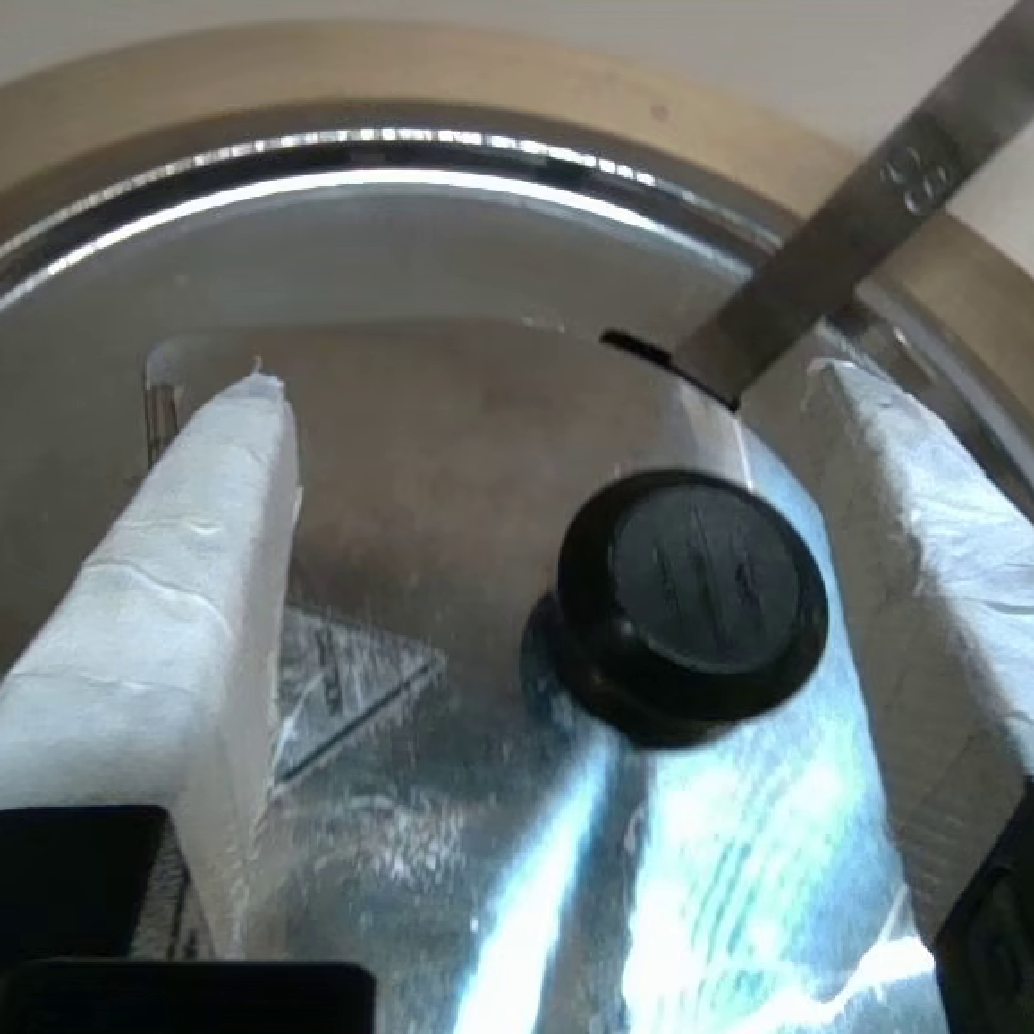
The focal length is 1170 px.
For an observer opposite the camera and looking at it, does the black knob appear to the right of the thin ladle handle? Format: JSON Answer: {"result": "yes"}
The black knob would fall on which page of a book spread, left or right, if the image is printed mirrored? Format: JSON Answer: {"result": "left"}
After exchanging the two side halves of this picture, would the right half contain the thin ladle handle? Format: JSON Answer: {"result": "no"}
